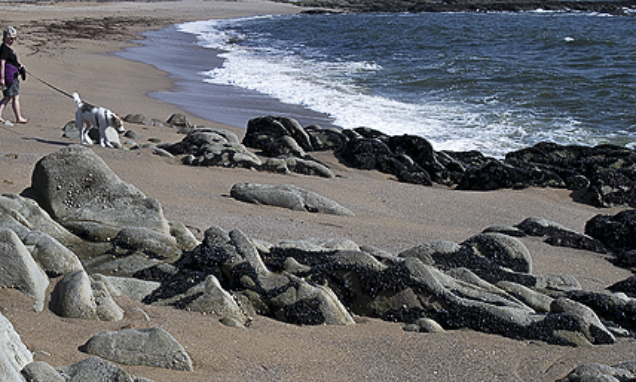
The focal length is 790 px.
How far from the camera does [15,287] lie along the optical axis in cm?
437

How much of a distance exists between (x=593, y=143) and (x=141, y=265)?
476 inches

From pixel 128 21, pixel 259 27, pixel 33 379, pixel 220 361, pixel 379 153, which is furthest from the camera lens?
pixel 259 27

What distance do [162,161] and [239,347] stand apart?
5.77m

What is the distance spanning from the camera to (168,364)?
3.90m

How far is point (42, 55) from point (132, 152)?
41.7 feet

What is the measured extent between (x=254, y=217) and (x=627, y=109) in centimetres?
1457

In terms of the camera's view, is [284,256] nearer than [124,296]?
No

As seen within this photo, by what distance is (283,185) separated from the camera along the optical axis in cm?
881

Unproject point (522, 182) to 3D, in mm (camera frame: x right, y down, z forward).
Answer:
(2730, -117, 11165)

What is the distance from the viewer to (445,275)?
231 inches

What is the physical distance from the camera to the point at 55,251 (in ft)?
15.9

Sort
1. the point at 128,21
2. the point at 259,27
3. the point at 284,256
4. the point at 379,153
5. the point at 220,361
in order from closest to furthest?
the point at 220,361 < the point at 284,256 < the point at 379,153 < the point at 128,21 < the point at 259,27

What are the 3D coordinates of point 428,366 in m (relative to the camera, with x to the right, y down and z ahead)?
(0.63, 1.02, 4.69)

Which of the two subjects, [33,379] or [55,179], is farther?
[55,179]

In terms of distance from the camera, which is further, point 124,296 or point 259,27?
point 259,27

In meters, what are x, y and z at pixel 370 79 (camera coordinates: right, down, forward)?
(1.49, -3.25, 23.49)

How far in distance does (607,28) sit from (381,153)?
4640 cm

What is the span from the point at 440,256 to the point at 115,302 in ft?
10.1

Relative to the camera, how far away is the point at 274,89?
63.6 ft

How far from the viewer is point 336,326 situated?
5.06 m

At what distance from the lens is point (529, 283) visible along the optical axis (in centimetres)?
650

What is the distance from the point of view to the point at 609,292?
685 cm
